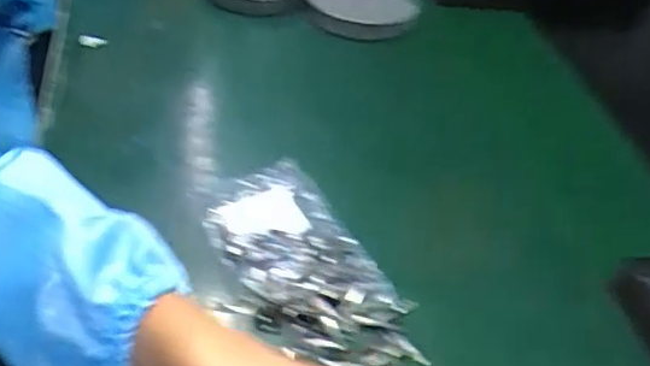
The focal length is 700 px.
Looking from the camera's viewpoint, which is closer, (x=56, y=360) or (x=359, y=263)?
(x=56, y=360)

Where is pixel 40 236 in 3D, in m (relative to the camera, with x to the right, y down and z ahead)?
(-0.126, 0.024, 0.296)

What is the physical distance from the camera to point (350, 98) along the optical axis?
679mm

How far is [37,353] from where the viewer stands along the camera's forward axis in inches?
11.94

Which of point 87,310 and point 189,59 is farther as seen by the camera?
point 189,59

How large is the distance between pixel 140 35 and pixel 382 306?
17.48 inches

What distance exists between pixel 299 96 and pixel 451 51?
14.7 centimetres

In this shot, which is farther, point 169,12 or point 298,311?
point 169,12

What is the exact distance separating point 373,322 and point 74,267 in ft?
0.661

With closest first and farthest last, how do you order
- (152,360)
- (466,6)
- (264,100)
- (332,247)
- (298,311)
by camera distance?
1. (152,360)
2. (298,311)
3. (332,247)
4. (264,100)
5. (466,6)

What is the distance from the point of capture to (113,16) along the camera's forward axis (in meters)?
0.746

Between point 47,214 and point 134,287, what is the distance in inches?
2.06

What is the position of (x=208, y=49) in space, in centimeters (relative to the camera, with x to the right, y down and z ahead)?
(-12.1, -13.8, 71.5)

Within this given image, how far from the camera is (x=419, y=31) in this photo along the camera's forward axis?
72.5 centimetres

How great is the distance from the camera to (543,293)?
1.606ft

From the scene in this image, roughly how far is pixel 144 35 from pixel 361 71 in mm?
235

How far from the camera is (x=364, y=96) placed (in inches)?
26.53

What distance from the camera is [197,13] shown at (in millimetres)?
752

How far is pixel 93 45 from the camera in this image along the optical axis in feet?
2.152

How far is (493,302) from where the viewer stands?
1.605ft

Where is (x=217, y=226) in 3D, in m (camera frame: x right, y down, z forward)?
(-0.074, 0.030, 0.473)

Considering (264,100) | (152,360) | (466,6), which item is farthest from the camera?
(466,6)
